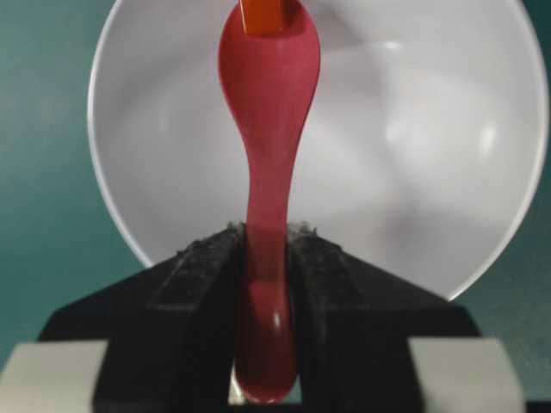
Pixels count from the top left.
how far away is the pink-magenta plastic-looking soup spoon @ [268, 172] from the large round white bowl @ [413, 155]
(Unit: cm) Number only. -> 9.0
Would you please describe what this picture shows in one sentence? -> A dark gripper holds a reddish-pink spoon over a white bowl on a green surface, with a small orange object at the tip of the spoon.
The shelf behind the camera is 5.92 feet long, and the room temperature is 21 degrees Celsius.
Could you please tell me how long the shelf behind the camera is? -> 5.92 feet
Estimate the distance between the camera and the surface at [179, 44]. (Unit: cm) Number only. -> 21.8
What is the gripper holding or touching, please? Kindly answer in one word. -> Spoon
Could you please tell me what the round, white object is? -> It looks like a white bowl.
